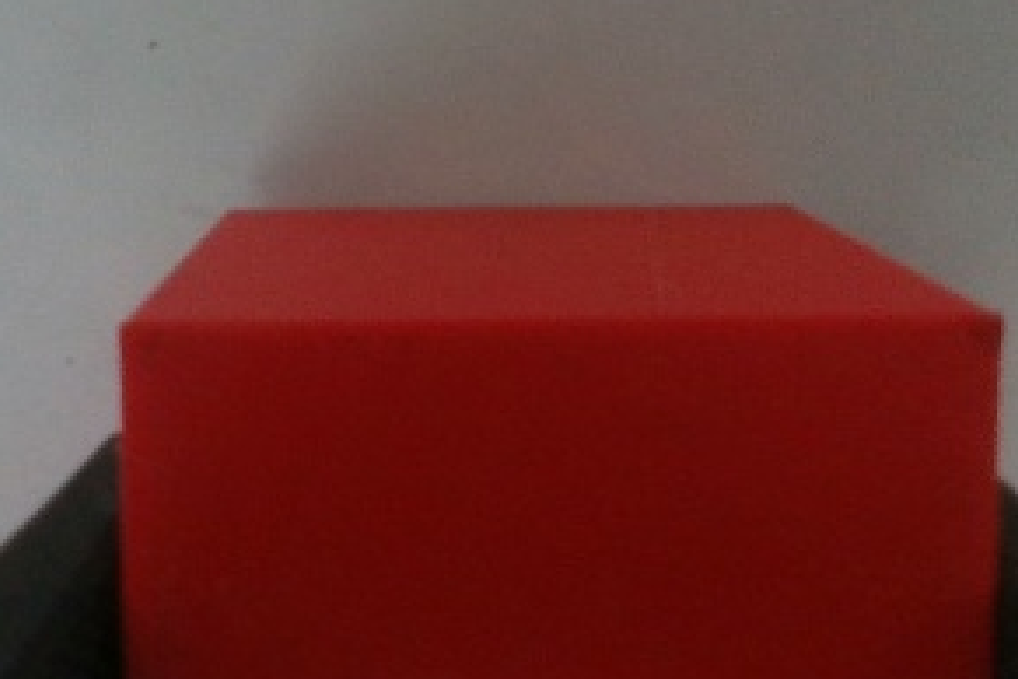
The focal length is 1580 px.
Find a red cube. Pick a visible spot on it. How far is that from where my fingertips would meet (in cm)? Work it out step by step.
Where the fingertips would meet: at (518, 578), depth: about 11.9 cm
Red cube: at (557, 456), depth: about 9.1 cm
Ahead = object depth - fingertip depth = 9.1 - 11.9 = -2.8 cm
Right of the fingertips: about 0.1 cm
Down from the fingertips: about -1.4 cm
Distance = sqrt(ahead^2 + right^2 + down^2) = sqrt((-2.8)^2 + 0.1^2 + (-1.4)^2) = 3.1 cm
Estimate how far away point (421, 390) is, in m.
0.09
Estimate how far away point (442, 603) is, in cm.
9.2
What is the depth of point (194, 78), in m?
0.14
